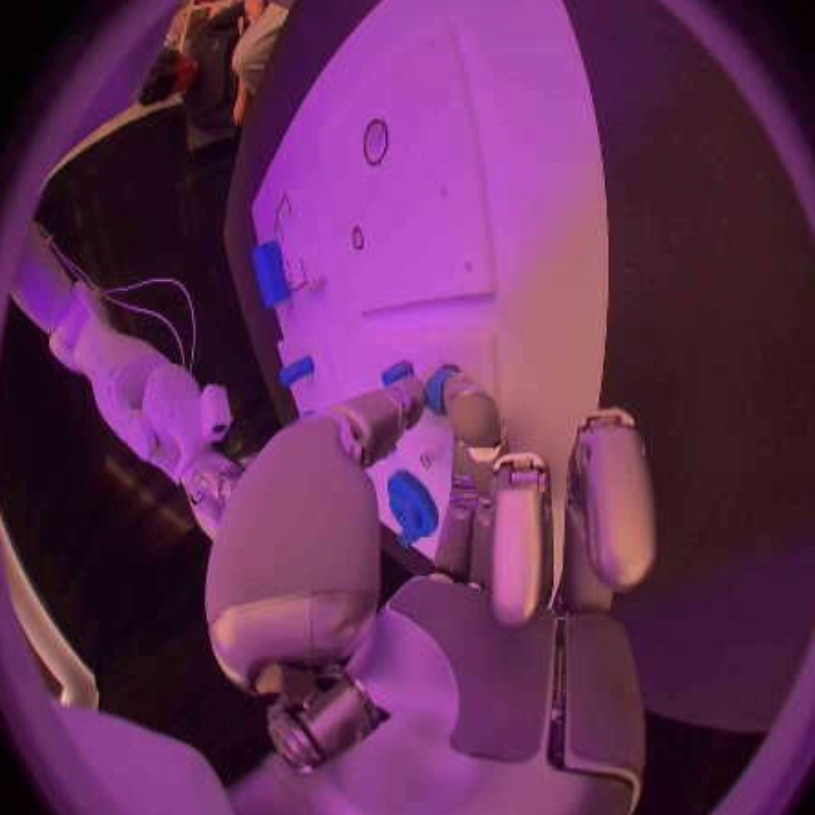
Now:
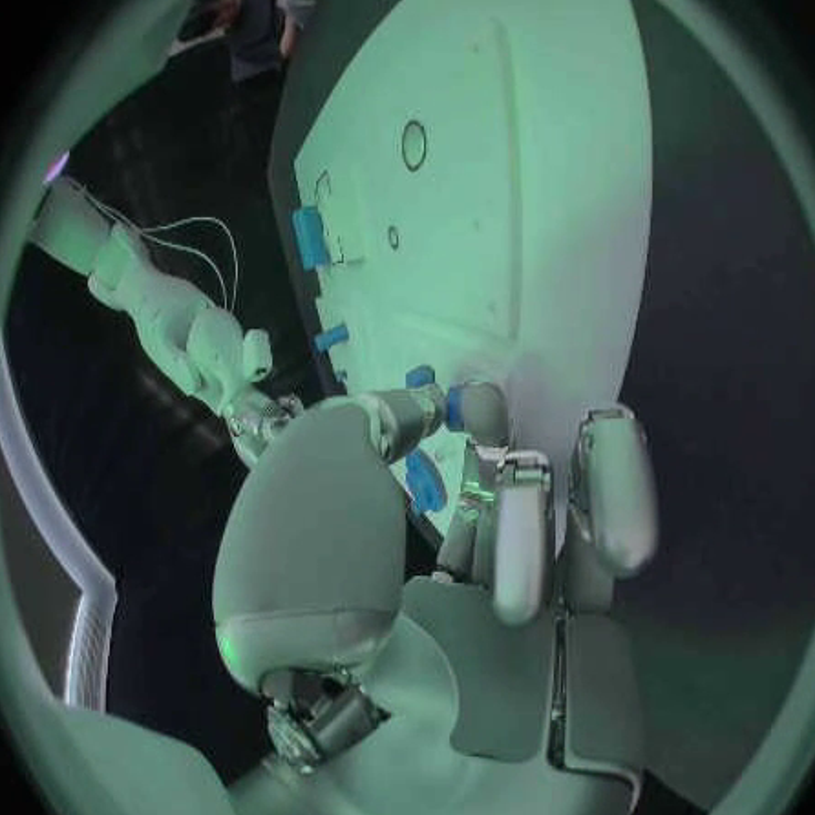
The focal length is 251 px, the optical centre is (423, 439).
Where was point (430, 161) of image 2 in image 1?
[392, 149]
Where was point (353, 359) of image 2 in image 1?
[318, 389]
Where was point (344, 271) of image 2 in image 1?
[305, 297]
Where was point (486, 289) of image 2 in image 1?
[459, 251]
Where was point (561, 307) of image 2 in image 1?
[536, 246]
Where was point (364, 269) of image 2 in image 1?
[327, 286]
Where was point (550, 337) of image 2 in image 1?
[530, 278]
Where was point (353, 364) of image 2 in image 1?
[319, 394]
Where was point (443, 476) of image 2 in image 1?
[431, 491]
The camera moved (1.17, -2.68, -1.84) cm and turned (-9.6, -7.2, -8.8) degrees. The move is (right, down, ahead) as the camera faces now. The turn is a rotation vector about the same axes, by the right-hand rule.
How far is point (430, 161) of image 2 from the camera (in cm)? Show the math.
Same point in image 1: (392, 149)
Lens distortion: too large to triangulate
Estimated depth ≈ 9.5 cm
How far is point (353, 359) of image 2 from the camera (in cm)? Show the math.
Same point in image 1: (318, 389)
Lens distortion: too large to triangulate
Estimated depth ≈ 29.0 cm
